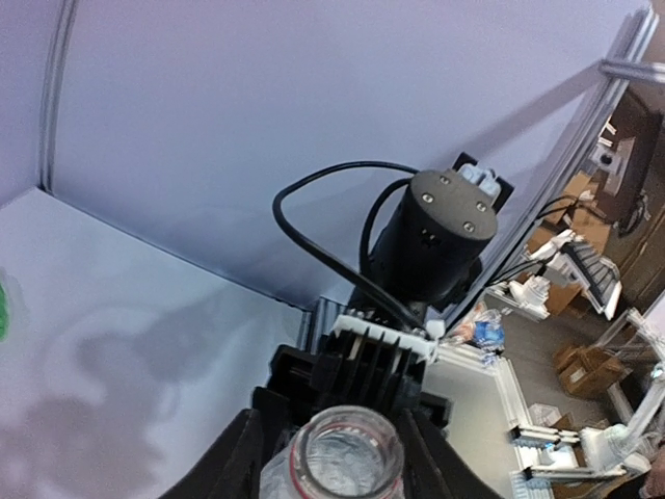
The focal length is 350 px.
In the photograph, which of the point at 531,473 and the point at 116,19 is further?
the point at 531,473

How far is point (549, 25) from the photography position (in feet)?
1.499

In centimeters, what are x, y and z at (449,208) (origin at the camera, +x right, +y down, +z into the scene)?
(6.2, -1.9, 17.7)

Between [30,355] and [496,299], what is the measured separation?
4.182 feet

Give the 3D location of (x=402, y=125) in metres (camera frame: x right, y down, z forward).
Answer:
(0.125, -0.206, 0.579)

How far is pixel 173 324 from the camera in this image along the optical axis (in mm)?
549

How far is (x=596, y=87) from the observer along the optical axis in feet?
1.620

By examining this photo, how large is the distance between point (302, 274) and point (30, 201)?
0.643m

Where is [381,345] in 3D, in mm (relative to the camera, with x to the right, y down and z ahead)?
(17, 33, 112)

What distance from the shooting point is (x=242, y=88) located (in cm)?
56.2

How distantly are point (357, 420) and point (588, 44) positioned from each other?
0.732 metres

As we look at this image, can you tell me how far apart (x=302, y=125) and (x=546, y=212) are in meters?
0.491

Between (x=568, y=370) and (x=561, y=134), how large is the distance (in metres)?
2.770

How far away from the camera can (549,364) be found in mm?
2584

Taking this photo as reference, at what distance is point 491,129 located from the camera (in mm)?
566

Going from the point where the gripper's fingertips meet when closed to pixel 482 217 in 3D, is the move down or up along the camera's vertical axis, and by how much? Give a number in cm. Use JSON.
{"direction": "up", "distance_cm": 6.7}

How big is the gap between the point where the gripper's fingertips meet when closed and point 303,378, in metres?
0.086

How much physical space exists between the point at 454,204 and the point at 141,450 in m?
0.458

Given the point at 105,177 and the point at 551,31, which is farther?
the point at 105,177

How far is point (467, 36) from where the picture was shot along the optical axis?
491 mm

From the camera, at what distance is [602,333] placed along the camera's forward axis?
3827 mm

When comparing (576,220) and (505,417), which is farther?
(576,220)

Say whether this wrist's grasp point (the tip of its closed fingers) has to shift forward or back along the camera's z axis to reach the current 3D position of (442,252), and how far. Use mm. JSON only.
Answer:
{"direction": "forward", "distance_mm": 81}

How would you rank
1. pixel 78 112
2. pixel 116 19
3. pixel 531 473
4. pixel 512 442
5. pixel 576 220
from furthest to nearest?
pixel 576 220 > pixel 512 442 > pixel 78 112 > pixel 531 473 > pixel 116 19

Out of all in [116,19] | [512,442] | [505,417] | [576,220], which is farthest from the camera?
[576,220]

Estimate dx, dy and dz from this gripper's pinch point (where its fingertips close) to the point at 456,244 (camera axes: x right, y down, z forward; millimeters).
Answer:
(63, -53, 76)

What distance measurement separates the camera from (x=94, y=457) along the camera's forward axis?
316 millimetres
